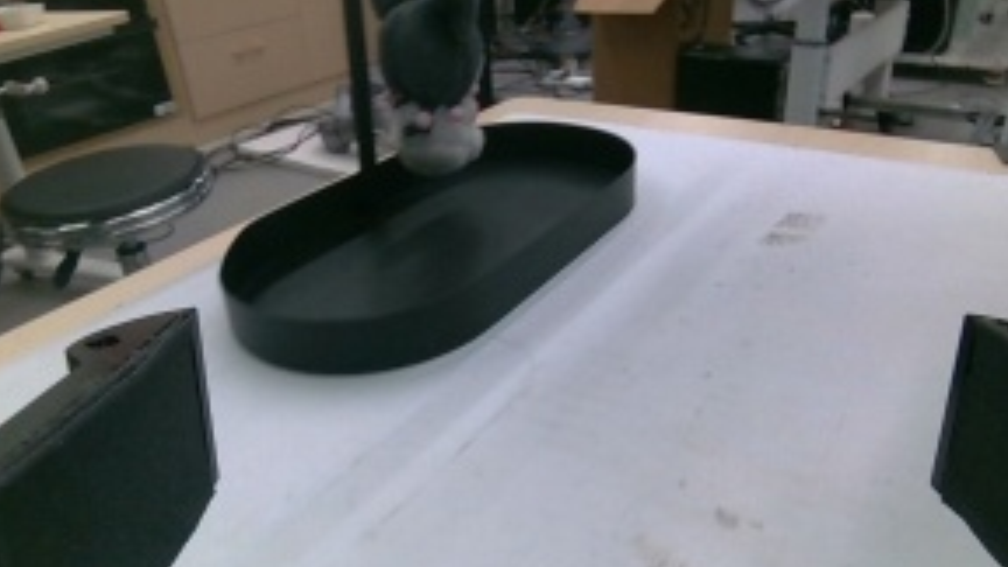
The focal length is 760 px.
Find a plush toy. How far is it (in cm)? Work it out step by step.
Position in the image: (432, 50)
Opposite edges: (383, 65), (481, 61)
Apparent span = √((481 − 383)² + (65 − 61)²) = 98 px
Real span ≈ 5.7 cm
Depth = focal length × real span ÷ apparent span = 760 × 5.7 ÷ 98 = 44.2 cm
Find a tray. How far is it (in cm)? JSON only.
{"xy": [369, 274], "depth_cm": 42.9}
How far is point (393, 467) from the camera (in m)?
0.292
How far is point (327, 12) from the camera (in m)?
3.094
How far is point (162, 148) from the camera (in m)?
1.315
